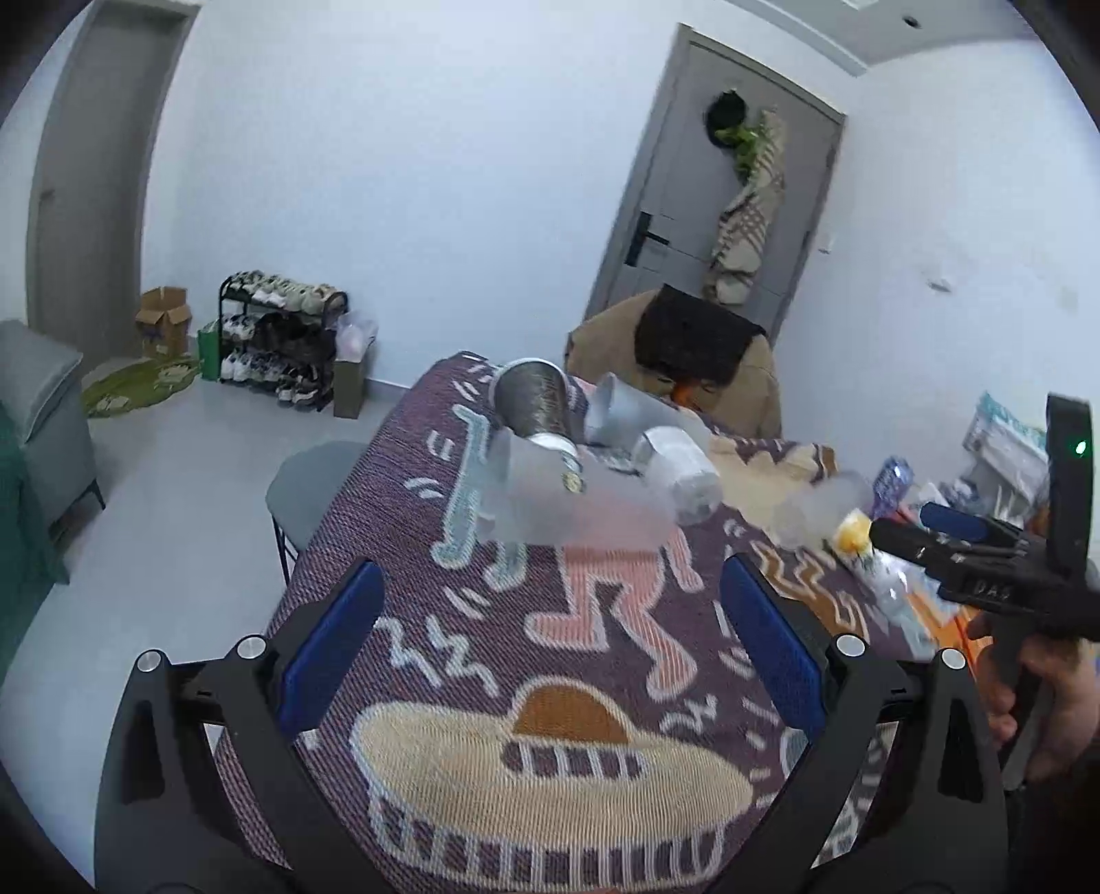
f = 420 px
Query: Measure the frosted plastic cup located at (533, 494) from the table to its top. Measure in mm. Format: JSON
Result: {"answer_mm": 79}
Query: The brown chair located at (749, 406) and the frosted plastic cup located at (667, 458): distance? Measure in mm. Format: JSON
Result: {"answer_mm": 632}
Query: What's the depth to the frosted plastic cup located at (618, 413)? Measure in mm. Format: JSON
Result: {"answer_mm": 471}
